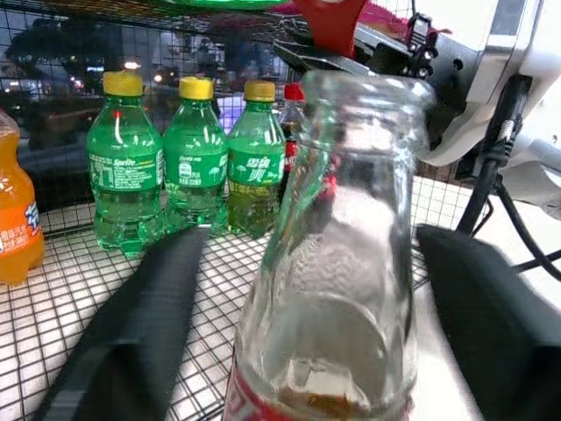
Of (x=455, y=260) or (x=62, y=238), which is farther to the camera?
(x=62, y=238)

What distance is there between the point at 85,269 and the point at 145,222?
6.5 cm

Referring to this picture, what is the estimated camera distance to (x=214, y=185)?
0.337 m

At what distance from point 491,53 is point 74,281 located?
32.1 cm

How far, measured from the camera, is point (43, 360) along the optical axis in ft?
0.698

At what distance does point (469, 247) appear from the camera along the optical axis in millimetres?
82

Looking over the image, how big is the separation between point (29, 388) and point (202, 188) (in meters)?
0.196

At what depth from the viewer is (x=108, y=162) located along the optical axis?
11.20 inches

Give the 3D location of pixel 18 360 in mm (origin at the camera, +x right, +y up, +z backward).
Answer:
(-162, -92, -212)

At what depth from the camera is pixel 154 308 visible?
0.218 ft

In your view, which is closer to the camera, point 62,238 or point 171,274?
point 171,274

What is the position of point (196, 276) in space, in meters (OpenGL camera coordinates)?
(-0.021, -0.016, -0.084)

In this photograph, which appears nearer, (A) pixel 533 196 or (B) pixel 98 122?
(A) pixel 533 196

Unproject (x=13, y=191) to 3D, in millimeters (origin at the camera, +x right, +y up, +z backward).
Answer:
(-200, 15, -255)

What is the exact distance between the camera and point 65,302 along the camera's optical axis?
0.869ft

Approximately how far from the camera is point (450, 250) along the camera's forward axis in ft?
0.272

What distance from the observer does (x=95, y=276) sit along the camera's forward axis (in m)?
0.297

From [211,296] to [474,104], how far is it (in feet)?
0.735

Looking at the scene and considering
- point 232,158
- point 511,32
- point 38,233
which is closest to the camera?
point 511,32

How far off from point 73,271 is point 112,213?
0.060 meters

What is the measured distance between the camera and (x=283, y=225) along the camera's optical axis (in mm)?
91

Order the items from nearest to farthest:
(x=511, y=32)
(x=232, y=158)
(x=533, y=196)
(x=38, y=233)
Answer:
(x=511, y=32), (x=533, y=196), (x=38, y=233), (x=232, y=158)

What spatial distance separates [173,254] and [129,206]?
0.831ft
